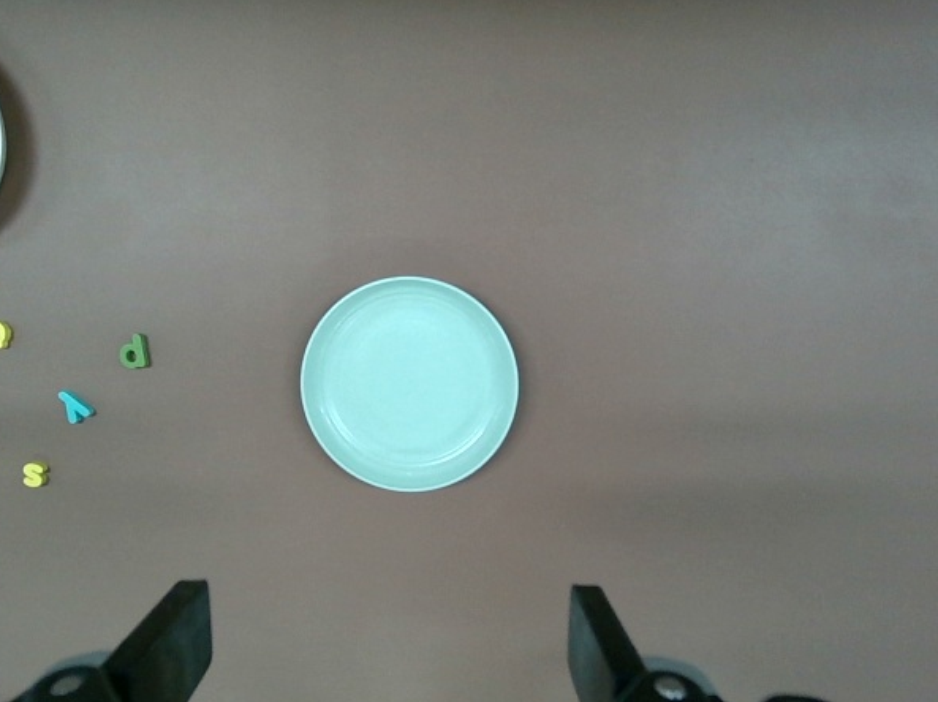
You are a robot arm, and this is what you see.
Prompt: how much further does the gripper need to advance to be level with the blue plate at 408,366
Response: ~41.2 cm

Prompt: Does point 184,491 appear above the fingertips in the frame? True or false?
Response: true

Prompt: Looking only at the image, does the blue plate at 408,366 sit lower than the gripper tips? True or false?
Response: false

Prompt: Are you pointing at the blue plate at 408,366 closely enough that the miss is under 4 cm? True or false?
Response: true

